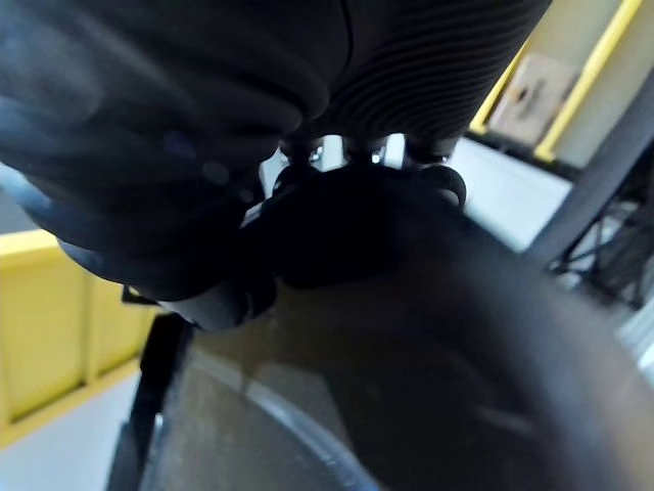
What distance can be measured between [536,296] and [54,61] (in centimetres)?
11.7

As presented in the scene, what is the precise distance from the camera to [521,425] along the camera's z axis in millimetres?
86

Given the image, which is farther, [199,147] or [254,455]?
[254,455]

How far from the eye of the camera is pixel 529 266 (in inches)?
4.17

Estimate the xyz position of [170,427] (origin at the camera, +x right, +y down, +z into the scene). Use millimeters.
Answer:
(-43, 48, 89)

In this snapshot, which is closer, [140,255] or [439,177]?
[140,255]

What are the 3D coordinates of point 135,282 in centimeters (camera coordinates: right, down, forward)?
(-4.3, 0.5, 7.2)

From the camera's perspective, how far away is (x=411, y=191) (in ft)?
0.339

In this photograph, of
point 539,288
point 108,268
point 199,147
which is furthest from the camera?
point 539,288

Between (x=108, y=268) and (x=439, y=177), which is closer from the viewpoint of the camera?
(x=108, y=268)

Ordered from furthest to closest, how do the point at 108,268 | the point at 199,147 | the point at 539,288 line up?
1. the point at 539,288
2. the point at 108,268
3. the point at 199,147

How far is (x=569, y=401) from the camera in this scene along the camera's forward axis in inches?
4.36

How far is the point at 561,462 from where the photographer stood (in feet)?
0.331

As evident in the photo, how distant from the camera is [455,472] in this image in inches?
2.80

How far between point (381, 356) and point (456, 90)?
0.215ft

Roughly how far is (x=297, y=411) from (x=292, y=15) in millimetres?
82

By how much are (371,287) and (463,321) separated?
1.09 inches

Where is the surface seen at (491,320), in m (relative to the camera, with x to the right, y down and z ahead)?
(0.049, 0.017, 0.088)

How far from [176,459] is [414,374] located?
0.228 ft

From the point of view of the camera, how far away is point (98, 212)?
51 millimetres

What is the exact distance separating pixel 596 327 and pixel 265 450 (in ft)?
0.346

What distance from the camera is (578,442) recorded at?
0.105 m

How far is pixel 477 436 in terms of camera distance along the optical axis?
2.91 inches
